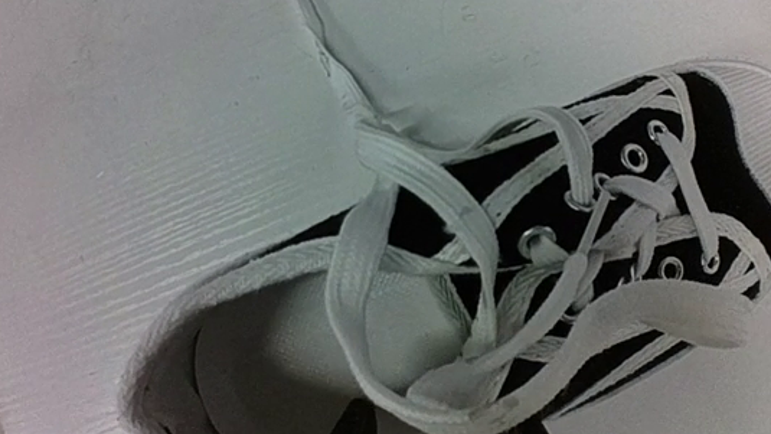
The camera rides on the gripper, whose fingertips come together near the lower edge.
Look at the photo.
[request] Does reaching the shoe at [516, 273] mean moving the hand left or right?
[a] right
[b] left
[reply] a
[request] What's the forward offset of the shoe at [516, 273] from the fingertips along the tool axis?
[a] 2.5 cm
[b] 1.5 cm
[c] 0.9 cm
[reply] a
